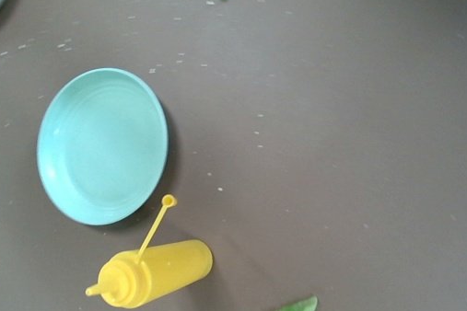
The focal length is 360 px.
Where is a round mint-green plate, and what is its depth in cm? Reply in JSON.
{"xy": [102, 138], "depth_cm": 47.2}
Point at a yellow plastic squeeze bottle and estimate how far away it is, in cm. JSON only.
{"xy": [141, 276], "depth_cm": 28.8}
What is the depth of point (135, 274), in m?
0.285
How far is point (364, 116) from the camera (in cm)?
36.6
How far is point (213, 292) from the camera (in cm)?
41.8
